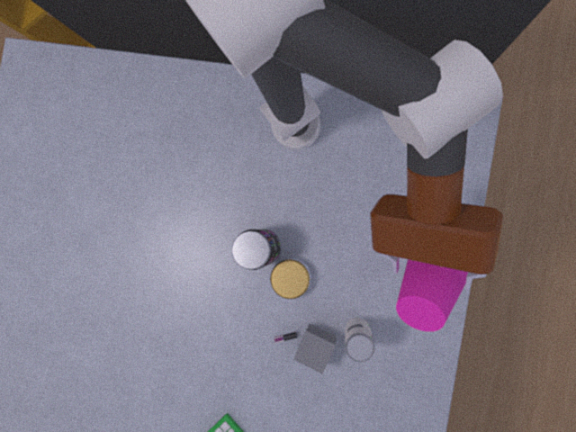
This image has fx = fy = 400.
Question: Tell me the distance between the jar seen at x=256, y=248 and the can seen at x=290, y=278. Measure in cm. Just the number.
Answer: 12.6

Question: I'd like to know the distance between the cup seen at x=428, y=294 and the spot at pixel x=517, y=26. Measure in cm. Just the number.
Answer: 62.4

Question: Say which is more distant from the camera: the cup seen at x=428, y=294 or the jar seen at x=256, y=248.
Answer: jar

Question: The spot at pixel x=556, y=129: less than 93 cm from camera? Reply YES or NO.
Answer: NO

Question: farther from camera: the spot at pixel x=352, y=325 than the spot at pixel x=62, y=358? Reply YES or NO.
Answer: NO

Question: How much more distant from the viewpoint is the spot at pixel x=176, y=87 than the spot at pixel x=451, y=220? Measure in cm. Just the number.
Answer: 47.0

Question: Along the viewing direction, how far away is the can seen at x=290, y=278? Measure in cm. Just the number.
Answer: 84.4

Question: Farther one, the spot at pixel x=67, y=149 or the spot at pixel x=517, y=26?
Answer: spot at pixel x=67, y=149

